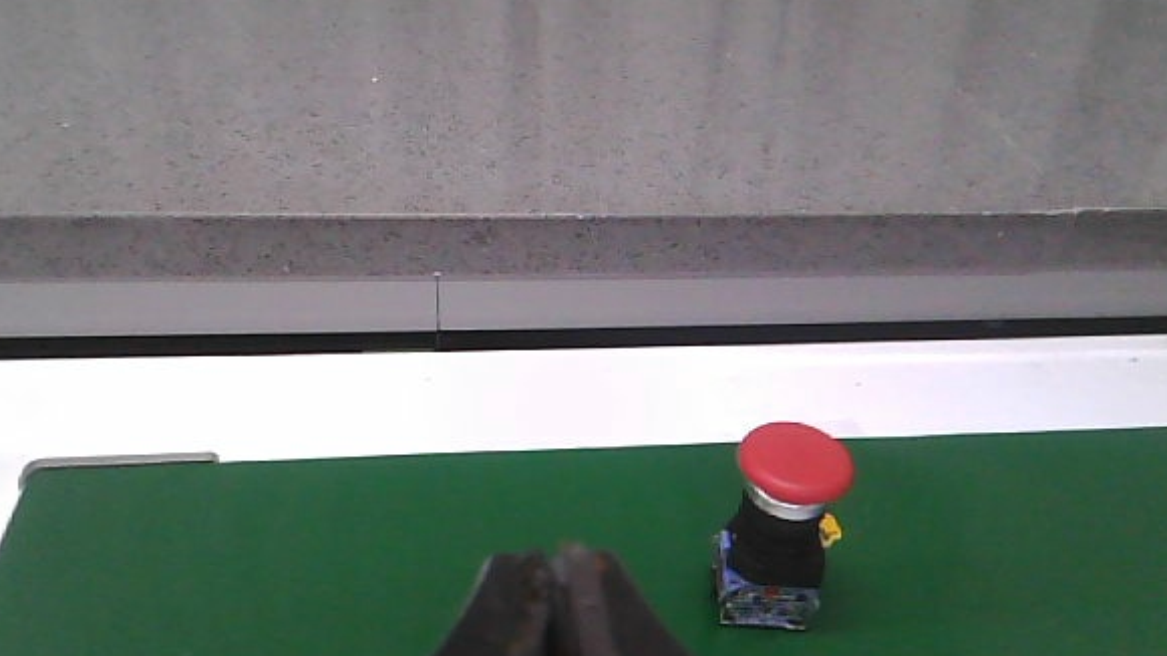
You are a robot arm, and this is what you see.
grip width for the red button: 3.8 cm
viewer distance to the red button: 34.0 cm
